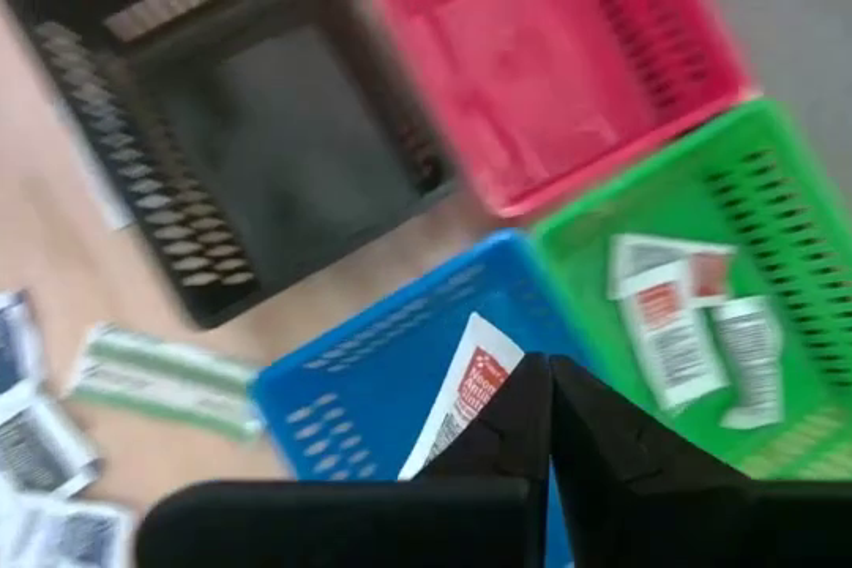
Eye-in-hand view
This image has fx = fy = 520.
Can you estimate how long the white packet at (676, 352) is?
6.3cm
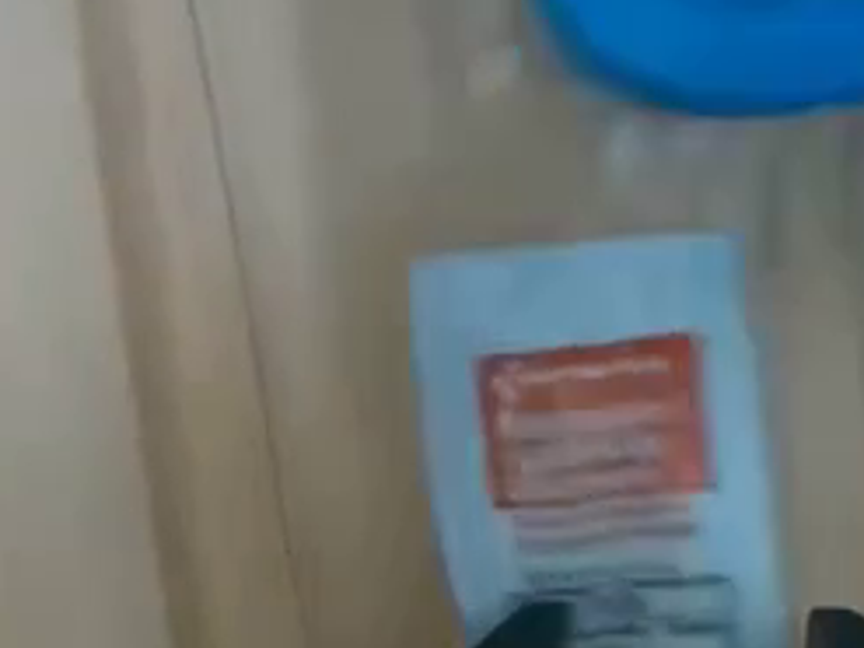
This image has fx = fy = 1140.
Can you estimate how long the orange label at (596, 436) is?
2.1cm
